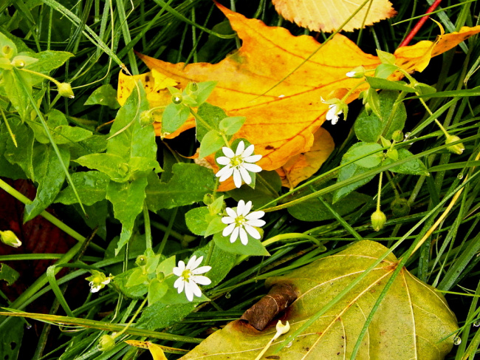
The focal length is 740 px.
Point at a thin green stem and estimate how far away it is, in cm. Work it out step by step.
Position in the image: (147, 226)
Edges: (145, 201), (148, 248)
Size in the image = sqrt((148 - 145)^2 + (248 - 201)^2) = 47 px
Real size ≈ 1.6 cm
Depth = focal length * real size / size in the image = 740 * 1.6 / 47 = 25.2 cm
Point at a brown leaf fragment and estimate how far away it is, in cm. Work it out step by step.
Position in the image: (269, 306)
Edges: (248, 323), (293, 287)
Size in the image = sqrt((293 - 248)^2 + (323 - 287)^2) = 58 px
Real size ≈ 1.9 cm
Depth = focal length * real size / size in the image = 740 * 1.9 / 58 = 24.2 cm
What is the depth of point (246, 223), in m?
0.227
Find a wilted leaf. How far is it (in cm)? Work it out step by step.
Position in the image: (307, 160)
Edges: (281, 184), (331, 137)
Size in the image = sqrt((331 - 281)^2 + (184 - 137)^2) = 69 px
Real size ≈ 2.5 cm
Depth = focal length * real size / size in the image = 740 * 2.5 / 69 = 26.8 cm
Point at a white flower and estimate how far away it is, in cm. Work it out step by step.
Position in the image: (191, 277)
Edges: (188, 300), (195, 255)
Size in the image = sqrt((195 - 188)^2 + (300 - 255)^2) = 46 px
Real size ≈ 1.4 cm
Depth = focal length * real size / size in the image = 740 * 1.4 / 46 = 22.5 cm
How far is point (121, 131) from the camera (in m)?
0.243
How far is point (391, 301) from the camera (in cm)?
23.5
